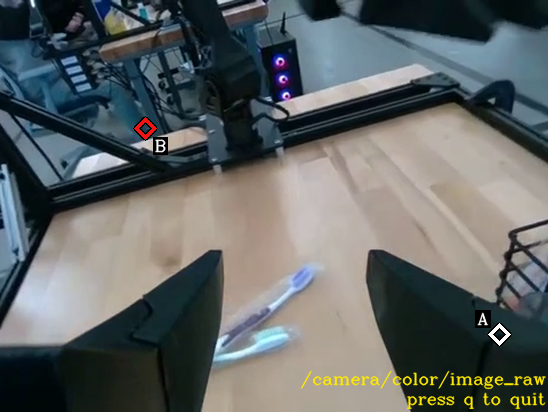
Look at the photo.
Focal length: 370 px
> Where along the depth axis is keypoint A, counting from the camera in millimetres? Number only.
63
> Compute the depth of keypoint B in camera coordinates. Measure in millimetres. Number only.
2078
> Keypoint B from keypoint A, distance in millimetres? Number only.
2205
